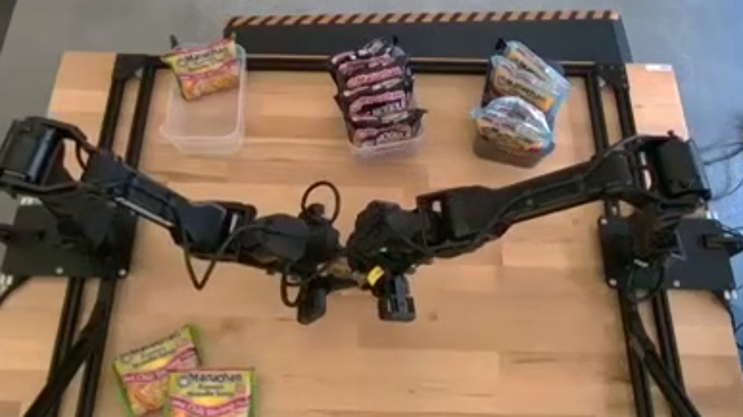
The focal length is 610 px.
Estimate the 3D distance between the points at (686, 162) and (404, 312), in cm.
40.8
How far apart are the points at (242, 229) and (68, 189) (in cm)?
23.2
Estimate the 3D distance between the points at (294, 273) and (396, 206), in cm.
18.5
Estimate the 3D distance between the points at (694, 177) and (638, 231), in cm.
25.1
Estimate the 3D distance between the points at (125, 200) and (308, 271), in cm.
29.4
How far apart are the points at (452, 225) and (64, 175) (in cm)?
49.5
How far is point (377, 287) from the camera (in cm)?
89.5
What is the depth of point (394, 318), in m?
0.853
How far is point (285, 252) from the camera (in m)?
0.799
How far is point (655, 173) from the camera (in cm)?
70.6
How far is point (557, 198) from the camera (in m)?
0.707
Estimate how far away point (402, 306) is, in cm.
86.3
